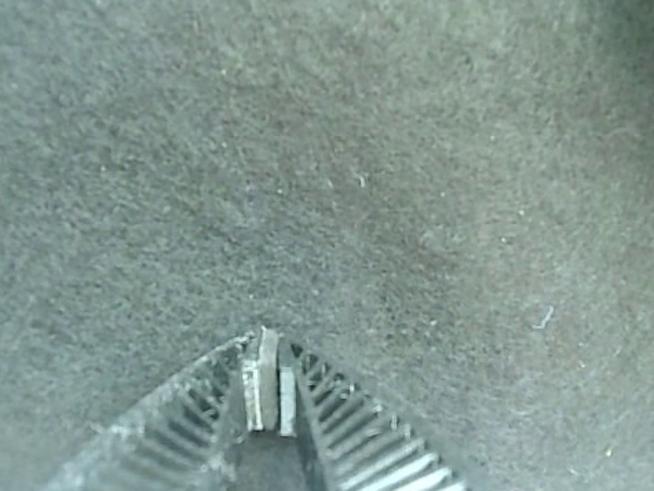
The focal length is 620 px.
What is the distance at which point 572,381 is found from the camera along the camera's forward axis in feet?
0.453

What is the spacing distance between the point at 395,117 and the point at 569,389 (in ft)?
0.230

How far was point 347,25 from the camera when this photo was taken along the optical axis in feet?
0.375

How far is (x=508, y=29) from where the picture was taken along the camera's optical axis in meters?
0.120

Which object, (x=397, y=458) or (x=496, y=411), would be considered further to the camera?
(x=496, y=411)

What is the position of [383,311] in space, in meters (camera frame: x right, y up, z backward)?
(0.012, -0.014, -0.130)

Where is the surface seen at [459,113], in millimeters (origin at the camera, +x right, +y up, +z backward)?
(26, 26, -126)

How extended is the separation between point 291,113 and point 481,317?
0.187 feet

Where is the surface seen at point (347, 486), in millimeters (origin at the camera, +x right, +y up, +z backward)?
(3, -36, -94)

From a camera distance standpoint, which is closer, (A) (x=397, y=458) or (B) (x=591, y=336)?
(A) (x=397, y=458)

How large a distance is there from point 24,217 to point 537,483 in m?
0.120

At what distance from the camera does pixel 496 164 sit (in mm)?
128

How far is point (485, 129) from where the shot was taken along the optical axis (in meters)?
0.127

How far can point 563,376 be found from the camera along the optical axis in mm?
138

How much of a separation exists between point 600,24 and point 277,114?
0.064m

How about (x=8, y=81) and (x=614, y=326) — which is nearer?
(x=8, y=81)

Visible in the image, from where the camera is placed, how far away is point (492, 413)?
13.6 centimetres

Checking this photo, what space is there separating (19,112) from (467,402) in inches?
4.14

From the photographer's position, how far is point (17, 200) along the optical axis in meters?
0.114

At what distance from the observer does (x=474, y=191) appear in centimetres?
12.7
